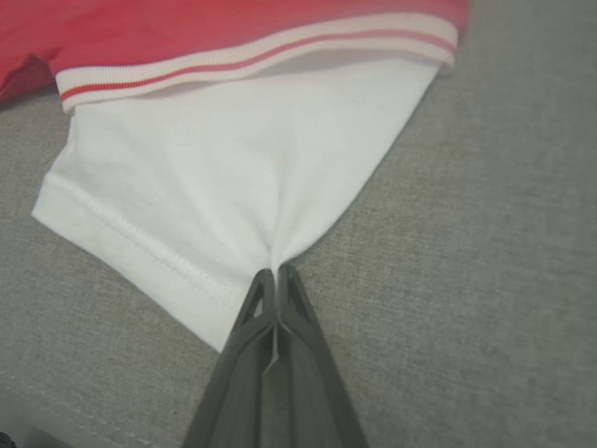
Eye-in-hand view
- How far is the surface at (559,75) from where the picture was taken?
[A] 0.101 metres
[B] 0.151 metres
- A
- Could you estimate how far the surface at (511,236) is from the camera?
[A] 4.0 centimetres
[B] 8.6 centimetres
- B
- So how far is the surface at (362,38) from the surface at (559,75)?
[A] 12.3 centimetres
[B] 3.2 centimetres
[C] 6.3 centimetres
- C
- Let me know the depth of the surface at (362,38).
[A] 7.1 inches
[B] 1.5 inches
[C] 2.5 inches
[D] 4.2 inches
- D
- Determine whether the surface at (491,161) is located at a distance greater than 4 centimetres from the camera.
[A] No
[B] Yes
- B
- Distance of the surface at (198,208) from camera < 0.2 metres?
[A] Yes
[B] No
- A
